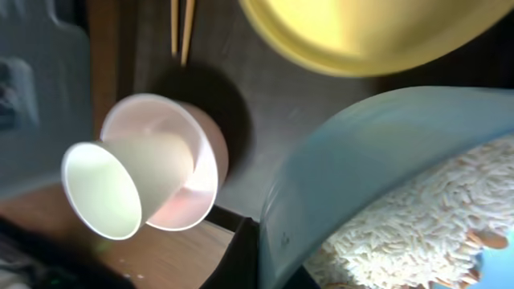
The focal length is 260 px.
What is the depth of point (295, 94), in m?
0.210
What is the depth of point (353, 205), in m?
0.056
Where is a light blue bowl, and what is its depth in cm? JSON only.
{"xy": [414, 125], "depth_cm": 6.6}
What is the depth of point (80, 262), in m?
0.376
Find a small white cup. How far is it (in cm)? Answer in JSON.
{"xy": [150, 176], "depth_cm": 18.7}
